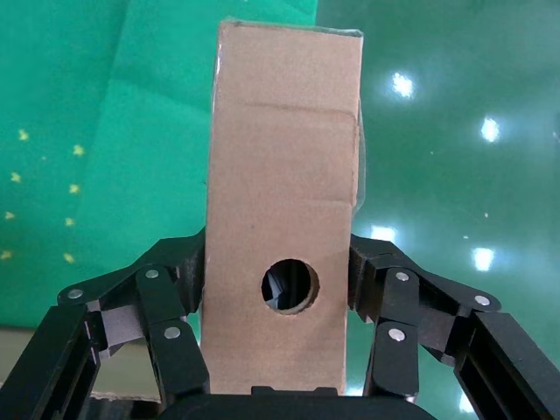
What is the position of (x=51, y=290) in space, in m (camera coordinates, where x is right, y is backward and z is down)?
(-0.307, -0.487, 0.108)

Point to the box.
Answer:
(283,201)

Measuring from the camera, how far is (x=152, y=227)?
55.1 centimetres

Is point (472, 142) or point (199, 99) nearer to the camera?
point (199, 99)

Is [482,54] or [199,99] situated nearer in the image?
[199,99]

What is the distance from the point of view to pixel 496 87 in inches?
34.26

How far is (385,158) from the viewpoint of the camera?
2.430 feet

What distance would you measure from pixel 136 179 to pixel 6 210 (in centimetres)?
17.0

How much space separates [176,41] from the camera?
0.578m

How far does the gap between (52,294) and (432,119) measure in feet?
2.444

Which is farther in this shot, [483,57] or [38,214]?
[483,57]

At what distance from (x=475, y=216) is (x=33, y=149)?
2.682 ft

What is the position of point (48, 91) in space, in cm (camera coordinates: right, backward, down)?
(-31.5, -49.6, -16.2)

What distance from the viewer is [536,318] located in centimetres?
89.0

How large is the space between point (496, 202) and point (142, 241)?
0.738 meters

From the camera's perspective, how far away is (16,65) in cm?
48.0

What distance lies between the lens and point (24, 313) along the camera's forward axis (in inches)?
18.55

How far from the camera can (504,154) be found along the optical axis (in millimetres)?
870
